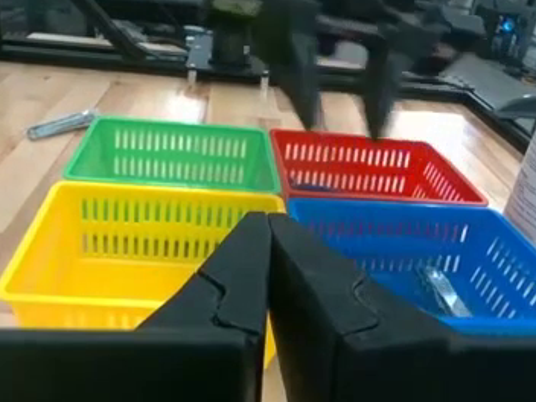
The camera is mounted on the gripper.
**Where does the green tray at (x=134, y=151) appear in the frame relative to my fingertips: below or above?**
Above.

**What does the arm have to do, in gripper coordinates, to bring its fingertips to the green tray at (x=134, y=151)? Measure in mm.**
Left: 94 millimeters; down: 103 millimeters; forward: 315 millimeters.

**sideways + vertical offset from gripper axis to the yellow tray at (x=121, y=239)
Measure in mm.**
Left: 84 millimeters; down: 124 millimeters.

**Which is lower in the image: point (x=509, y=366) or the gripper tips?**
Point (x=509, y=366).

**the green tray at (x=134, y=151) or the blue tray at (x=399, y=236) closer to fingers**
The blue tray.

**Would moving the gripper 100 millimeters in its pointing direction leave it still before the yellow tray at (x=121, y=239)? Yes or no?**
Yes.

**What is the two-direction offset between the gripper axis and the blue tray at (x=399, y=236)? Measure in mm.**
Right: 111 millimeters; down: 127 millimeters.

